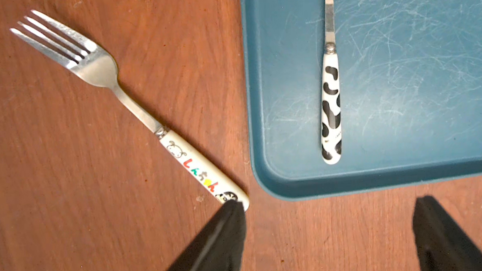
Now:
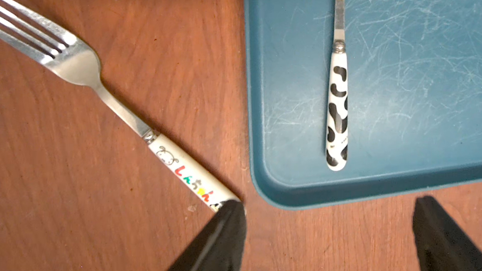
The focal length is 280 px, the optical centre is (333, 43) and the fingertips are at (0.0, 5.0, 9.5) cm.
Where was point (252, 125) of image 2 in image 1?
[252, 121]
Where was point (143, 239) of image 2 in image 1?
[156, 226]
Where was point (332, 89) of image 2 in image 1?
[325, 87]
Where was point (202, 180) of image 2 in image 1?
[208, 172]
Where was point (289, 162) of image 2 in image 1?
[288, 156]
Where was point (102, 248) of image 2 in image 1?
[121, 234]
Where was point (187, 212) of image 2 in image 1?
[196, 202]
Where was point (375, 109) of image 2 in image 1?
[367, 106]
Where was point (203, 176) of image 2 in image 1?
[209, 168]
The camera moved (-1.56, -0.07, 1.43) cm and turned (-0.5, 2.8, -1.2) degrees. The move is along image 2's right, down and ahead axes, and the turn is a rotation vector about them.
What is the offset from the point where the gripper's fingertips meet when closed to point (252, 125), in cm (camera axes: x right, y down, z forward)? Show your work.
In image 1: (252, 121)
Lens distortion: small
Corrected for the turn = (252, 121) rotated by (0.5, -2.8, 1.2) degrees = (236, 118)
Parallax in x = 236 − 252 = -16 px
Pixels from centre = 236 − 333 = -97 px
Depth = (focal length × move right − pixels from centre × move ahead) / parallax = (280 × (-1.56) − (-97) × 1.43) / (-16) = (-436.8 − (-138.71)) / (-16) = -298.09 / (-16) = 18.6 cm
Right of the camera ≈ -5.4 cm
Down from the camera ≈ 5.1 cm
From the fingertips = (right, down, depth) − fingertips = (-5.4, 5.1, 18.6) − (0.0, 5.0, 9.5) = (-5.4, 0.1, 9.1) cm
Between the fingers? no
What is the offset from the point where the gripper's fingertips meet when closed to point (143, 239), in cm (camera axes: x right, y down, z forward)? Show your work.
In image 1: (156, 226)
Lens distortion: small
Corrected for the turn = (156, 226) rotated by (0.5, -2.8, 1.2) degrees = (133, 225)
Parallax in y = 225 − 239 = -14 px
Pixels from centre = 225 − 43 = 182 px
Depth = (focal length × move down − pixels from centre × move ahead) / parallax = (280 × (-0.07) − 182 × 1.43) / (-14) = (-19.6 − 260.26) / (-14) = -279.86 / (-14) = 20.0 cm
Right of the camera ≈ -13.7 cm
Down from the camera ≈ 13.2 cm
From the fingertips = (right, down, depth) − fingertips = (-13.7, 13.2, 20.0) − (0.0, 5.0, 9.5) = (-13.7, 8.2, 10.5) cm
Between the fingers? no
